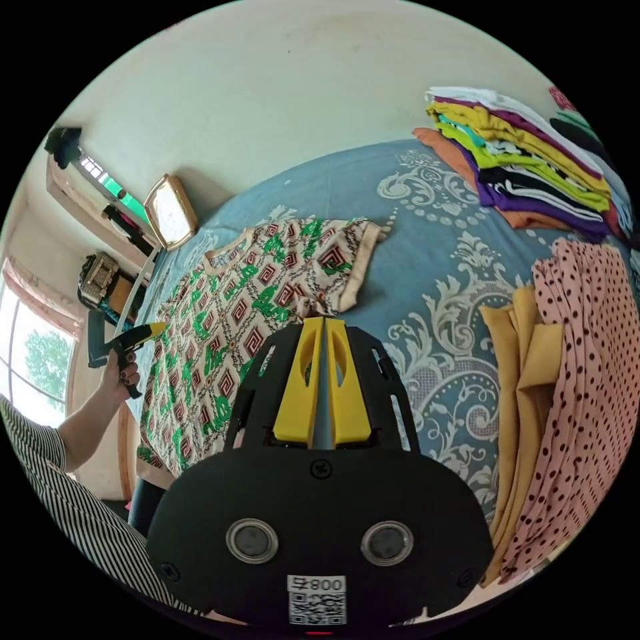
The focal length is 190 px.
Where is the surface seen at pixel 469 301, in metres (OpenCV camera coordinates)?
(0.166, -0.026, 0.170)

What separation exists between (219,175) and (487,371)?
0.993 metres

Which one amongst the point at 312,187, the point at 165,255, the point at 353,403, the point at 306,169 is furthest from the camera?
the point at 165,255

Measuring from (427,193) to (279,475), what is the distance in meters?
0.409

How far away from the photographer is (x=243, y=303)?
0.327 metres

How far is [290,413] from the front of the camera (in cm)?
6.5

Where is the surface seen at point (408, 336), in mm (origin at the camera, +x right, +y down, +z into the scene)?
(93, 12, 189)

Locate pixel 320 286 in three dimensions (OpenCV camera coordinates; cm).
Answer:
(-0.2, -5.2, 24.7)

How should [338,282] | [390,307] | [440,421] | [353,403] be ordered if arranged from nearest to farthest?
[353,403] → [440,421] → [390,307] → [338,282]

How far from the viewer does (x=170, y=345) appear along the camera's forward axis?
0.410m

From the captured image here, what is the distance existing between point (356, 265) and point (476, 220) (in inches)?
8.24

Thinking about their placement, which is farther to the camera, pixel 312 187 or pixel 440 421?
pixel 312 187

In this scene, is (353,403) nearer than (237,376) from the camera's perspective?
Yes

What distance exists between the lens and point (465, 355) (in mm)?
155

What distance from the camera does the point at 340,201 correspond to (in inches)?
13.24

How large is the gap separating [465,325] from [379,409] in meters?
0.167

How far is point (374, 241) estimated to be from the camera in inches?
9.86

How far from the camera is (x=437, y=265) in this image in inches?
7.99

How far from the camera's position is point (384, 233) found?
0.847 feet

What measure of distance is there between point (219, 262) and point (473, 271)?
545 millimetres

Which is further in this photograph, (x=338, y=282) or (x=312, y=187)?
(x=312, y=187)

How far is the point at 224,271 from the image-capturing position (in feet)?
1.349

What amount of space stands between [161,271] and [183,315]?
0.638 meters
